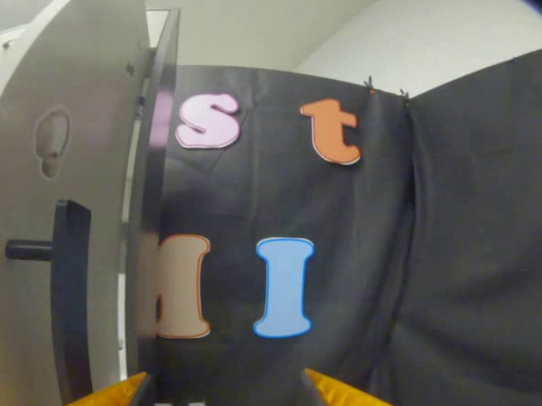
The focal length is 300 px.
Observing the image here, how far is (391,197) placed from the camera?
890 millimetres

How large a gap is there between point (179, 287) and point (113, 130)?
21.00 inches

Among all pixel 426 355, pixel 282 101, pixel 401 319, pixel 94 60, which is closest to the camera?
pixel 94 60

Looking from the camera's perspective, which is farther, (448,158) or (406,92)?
(406,92)

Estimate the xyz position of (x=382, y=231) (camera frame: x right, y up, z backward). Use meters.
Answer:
(0.341, -0.087, -0.850)

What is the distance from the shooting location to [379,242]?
2.751 feet

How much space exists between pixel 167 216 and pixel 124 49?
541mm

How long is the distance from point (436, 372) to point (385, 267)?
1.316 feet

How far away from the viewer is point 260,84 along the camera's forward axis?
0.956 meters

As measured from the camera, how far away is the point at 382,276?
2.729ft

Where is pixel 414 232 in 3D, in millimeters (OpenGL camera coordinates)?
(484, -91, -903)

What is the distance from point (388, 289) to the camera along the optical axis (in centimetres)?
85.1

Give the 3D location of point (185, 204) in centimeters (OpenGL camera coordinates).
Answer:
(-22.8, -0.1, -76.7)

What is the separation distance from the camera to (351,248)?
836 millimetres

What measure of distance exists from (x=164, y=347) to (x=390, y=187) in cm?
86.5

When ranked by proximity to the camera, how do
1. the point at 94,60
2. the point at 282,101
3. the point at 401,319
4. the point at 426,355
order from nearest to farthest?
1. the point at 94,60
2. the point at 426,355
3. the point at 401,319
4. the point at 282,101

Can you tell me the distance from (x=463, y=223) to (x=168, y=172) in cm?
86.3

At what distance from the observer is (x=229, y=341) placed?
2.286 feet

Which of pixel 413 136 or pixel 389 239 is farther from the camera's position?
pixel 413 136

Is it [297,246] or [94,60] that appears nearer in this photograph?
[94,60]

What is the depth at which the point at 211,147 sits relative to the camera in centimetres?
83.7

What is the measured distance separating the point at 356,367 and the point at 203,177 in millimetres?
822

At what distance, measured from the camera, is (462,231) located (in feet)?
2.399
